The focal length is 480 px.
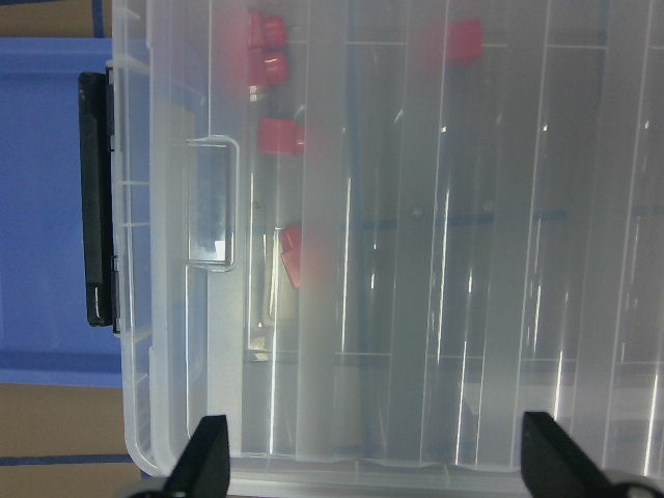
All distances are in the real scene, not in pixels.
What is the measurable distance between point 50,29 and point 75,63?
0.157 feet

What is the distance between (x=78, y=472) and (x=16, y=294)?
199 millimetres

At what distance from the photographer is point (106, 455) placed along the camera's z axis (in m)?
0.50

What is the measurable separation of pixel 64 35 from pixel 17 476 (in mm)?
457

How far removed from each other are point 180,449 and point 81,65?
0.35 meters

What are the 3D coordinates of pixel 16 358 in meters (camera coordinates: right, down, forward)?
(-0.321, 0.108, 0.482)

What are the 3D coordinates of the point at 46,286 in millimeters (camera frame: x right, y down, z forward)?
(-290, 36, 483)

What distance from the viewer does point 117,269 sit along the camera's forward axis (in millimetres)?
312

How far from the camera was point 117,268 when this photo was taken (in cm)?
31.2

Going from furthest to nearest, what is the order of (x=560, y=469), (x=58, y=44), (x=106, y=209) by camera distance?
(x=58, y=44), (x=106, y=209), (x=560, y=469)

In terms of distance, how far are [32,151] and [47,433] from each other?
29.0 cm

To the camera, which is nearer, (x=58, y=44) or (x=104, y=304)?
(x=104, y=304)

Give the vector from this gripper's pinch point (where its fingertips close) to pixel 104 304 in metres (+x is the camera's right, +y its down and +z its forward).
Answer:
(-0.170, -0.021, 0.169)

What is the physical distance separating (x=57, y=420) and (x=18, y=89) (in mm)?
335

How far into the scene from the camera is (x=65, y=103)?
46.1 centimetres

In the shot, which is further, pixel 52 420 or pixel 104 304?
pixel 52 420

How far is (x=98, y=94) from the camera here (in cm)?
31.4

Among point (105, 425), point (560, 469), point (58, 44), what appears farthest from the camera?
point (105, 425)

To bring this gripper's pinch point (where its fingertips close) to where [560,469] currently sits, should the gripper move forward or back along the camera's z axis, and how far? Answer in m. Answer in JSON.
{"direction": "back", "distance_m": 0.041}

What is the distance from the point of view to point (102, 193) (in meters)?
0.32

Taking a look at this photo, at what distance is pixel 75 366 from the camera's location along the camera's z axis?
47.7 cm

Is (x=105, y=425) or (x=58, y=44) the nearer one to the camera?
(x=58, y=44)

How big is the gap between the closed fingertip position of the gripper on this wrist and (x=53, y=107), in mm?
458

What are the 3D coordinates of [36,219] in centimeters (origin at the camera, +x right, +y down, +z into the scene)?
(-29.5, -3.1, 47.6)

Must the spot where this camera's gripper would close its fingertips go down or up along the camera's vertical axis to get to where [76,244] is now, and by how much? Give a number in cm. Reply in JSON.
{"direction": "up", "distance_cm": 6.4}

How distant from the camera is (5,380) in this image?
0.47m

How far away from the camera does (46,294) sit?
1.588ft
